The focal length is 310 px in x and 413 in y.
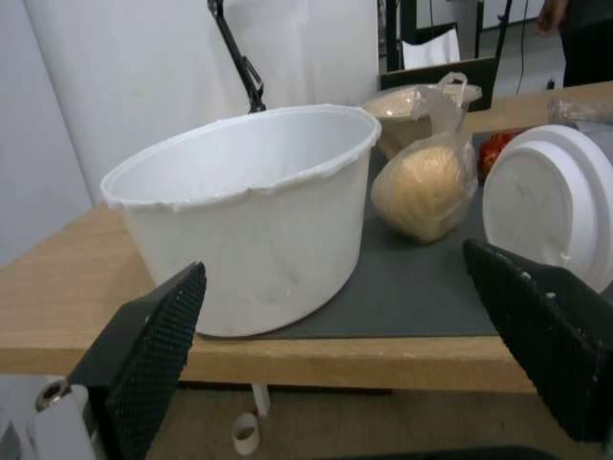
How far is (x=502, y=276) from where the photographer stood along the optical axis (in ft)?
0.32

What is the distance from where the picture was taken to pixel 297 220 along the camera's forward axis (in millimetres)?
193

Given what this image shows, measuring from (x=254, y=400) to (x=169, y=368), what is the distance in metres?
1.18

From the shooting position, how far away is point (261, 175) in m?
0.39

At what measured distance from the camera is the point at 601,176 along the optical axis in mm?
162

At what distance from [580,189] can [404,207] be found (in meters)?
0.12

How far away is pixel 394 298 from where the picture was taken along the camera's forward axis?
241mm

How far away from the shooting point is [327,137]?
34.3cm

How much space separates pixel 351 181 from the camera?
212 millimetres

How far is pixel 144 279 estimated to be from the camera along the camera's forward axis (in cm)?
34.1

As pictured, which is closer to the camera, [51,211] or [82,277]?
[82,277]

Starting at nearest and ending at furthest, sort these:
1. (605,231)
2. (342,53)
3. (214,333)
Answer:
1. (605,231)
2. (214,333)
3. (342,53)

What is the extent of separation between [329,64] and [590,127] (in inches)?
20.68

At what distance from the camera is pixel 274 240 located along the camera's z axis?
196 millimetres

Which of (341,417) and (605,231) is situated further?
(341,417)

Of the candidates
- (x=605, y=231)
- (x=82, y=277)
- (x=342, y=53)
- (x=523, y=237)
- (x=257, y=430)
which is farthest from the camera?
(x=257, y=430)

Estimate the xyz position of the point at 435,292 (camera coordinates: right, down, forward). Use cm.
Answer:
(10.1, 3.4, 23.8)

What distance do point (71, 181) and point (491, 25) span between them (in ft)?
9.33

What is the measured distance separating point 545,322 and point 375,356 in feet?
0.45

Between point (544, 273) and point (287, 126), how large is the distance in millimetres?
320

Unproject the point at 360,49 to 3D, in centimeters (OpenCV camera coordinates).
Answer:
(13.2, -32.8, 73.6)

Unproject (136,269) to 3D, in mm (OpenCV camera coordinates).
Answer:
(-196, 32, 358)

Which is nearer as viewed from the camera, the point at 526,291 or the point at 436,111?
the point at 526,291
